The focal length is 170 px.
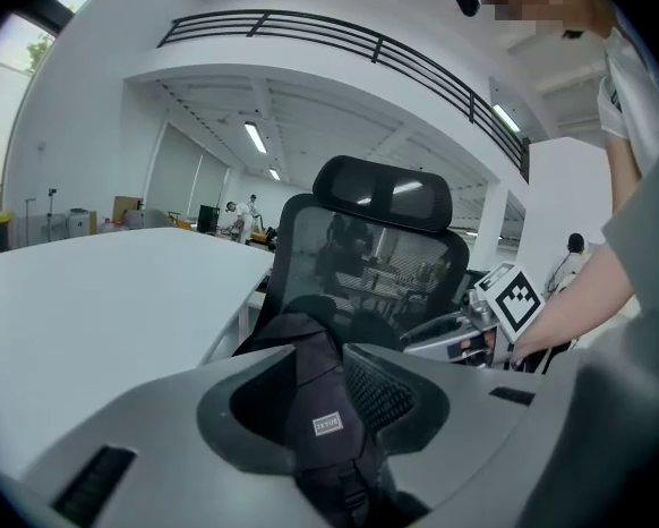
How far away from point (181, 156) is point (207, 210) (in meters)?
1.429

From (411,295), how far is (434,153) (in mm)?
2858

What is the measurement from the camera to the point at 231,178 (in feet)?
13.434

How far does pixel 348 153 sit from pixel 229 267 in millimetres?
3569

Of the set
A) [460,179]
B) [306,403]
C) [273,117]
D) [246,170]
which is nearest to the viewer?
[306,403]

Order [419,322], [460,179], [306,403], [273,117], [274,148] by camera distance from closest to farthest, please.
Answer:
[306,403]
[419,322]
[273,117]
[460,179]
[274,148]

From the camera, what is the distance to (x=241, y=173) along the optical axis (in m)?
4.201

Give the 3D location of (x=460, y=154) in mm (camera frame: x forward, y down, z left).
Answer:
(1613, -1327, -1620)

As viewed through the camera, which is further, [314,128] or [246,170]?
[246,170]

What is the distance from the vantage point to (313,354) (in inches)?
13.53

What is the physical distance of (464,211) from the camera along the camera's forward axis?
12.452ft

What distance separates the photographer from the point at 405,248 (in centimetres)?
43.0

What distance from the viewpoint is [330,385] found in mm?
303

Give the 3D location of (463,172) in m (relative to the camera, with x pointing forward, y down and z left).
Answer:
(2.292, -1.522, -2.279)

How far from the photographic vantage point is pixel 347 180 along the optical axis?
443 millimetres

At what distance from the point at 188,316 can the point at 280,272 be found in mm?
273

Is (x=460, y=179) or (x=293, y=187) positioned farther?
(x=293, y=187)

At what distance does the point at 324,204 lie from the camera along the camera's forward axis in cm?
47.0

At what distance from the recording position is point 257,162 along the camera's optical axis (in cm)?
413.7

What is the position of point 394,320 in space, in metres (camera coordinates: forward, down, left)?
(0.418, 0.144, -0.169)

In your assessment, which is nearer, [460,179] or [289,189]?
[460,179]

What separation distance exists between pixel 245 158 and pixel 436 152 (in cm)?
458.5

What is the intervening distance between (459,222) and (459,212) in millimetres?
536
